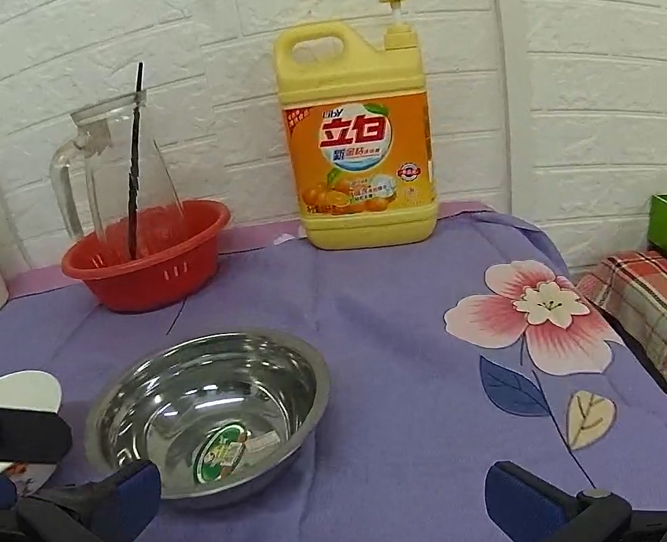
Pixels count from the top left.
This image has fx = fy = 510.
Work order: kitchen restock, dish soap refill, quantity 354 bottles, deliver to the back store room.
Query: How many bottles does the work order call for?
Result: The work order calls for 354 bottles.
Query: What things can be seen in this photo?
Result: There is a metal bowl, a red plastic basket holding a clear pitcher, a yellow jug with an orange label, part of a white bowl, a purple flowered cloth and a white brick-patterned wall.
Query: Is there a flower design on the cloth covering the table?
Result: Yes, there is.
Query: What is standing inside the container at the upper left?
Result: A clear pitcher with a dark stick in it
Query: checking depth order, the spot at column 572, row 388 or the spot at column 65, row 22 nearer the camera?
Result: The closer one is the spot at column 572, row 388.
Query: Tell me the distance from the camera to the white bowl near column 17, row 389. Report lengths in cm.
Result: The depth is 31.3cm.
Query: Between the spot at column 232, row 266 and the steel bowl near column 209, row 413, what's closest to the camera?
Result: It's the steel bowl near column 209, row 413.
